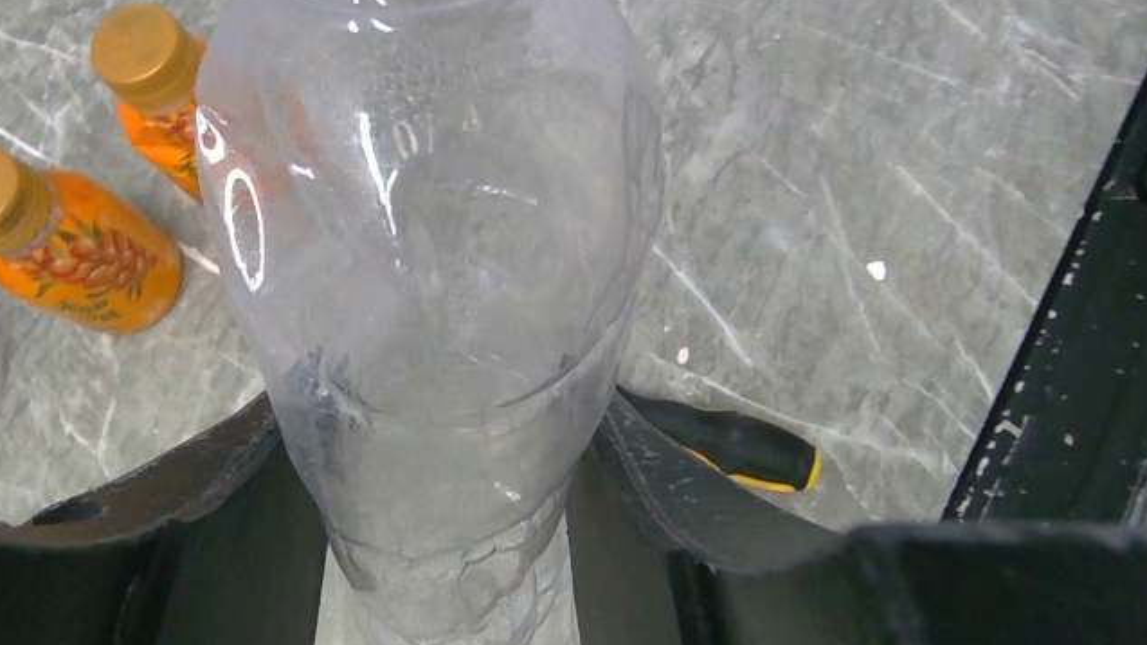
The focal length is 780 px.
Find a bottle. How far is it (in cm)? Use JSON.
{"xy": [69, 249], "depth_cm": 33.2}
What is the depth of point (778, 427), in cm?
34.6
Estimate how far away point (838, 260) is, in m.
0.39
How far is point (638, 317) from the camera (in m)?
0.39
